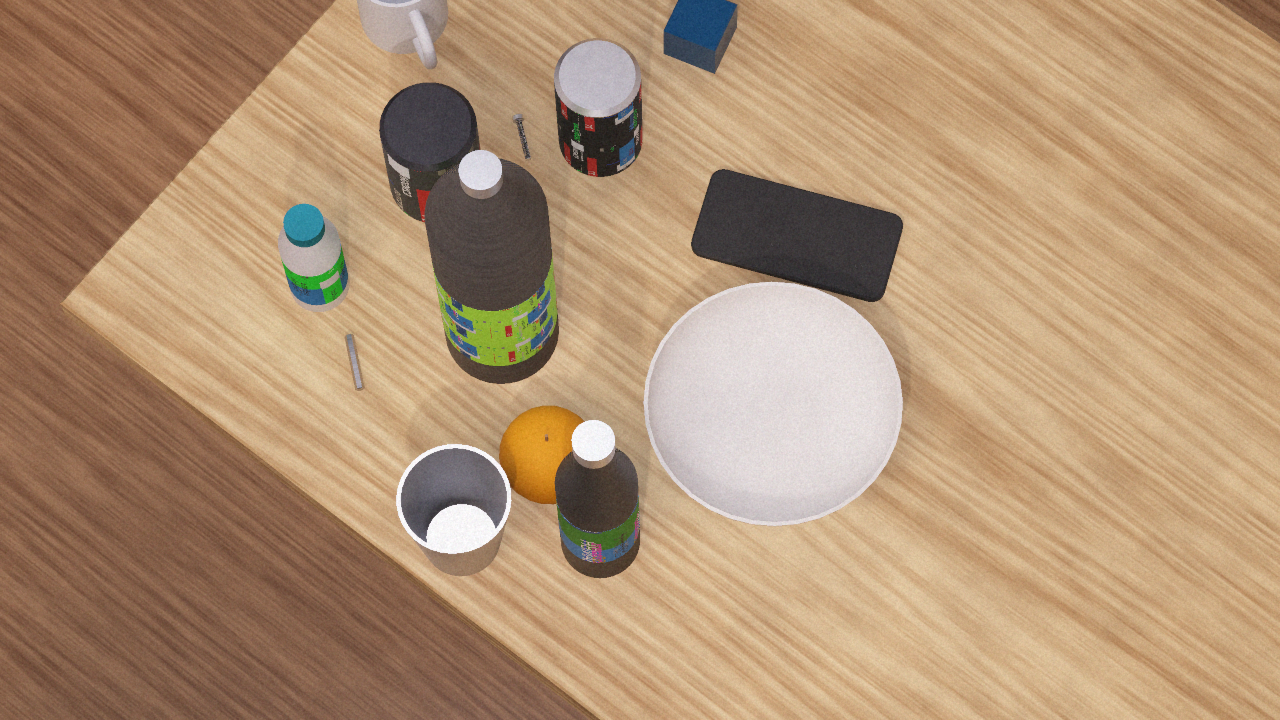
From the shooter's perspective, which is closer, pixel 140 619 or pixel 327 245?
pixel 327 245

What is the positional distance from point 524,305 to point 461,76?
0.30m

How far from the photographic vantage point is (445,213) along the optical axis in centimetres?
244.3

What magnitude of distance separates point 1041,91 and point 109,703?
1220 mm

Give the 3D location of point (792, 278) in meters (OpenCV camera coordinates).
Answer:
(0.118, -0.063, 2.695)

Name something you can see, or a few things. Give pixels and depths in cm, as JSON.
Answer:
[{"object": "bolt", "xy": [524, 144], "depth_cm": 273.8}, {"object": "cube", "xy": [700, 32], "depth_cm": 272.8}]

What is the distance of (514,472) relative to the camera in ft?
8.51

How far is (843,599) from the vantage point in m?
2.61

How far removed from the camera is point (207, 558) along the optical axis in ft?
11.47

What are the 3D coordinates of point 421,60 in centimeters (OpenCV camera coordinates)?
(-17.2, -23.6, 274.4)

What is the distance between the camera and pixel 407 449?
104.63 inches

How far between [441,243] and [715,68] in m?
0.39

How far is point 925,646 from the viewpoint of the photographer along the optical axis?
2599 millimetres

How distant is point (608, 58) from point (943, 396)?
36.4cm

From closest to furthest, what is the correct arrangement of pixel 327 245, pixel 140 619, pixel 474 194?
pixel 474 194
pixel 327 245
pixel 140 619

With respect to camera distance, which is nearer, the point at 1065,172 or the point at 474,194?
the point at 474,194

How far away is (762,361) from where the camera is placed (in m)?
2.67

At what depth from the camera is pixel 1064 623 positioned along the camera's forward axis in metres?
2.60
